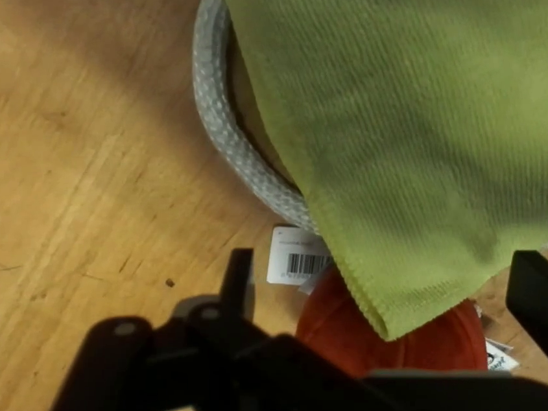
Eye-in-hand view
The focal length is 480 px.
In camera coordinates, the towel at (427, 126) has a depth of 15.1 centimetres.
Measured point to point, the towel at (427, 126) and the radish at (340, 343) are 8.7 centimetres apart.
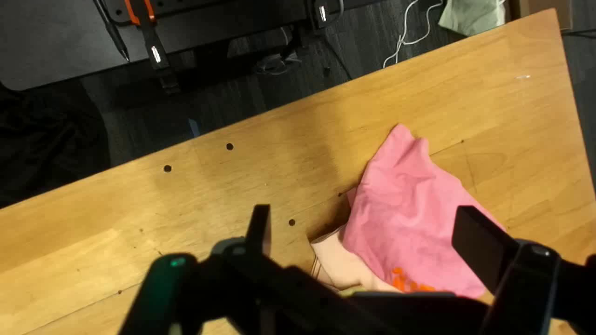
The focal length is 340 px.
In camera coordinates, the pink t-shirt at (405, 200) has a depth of 49.1 centimetres.
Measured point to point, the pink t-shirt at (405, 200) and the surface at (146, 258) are 35.4 centimetres apart.
